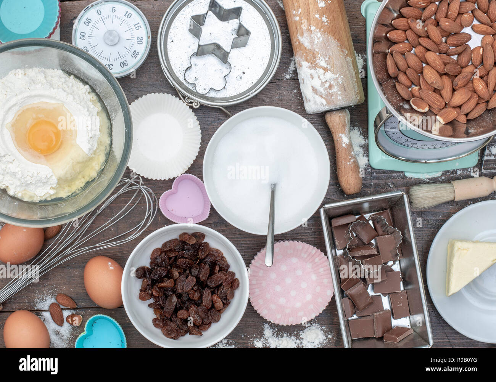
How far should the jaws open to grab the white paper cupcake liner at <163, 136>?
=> about 10.9 cm
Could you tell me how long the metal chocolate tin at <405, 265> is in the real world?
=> about 19.2 cm
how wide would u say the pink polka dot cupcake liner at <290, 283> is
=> about 11.2 cm
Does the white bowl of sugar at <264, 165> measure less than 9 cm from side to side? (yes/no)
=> no
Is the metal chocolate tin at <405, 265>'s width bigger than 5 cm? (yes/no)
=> yes
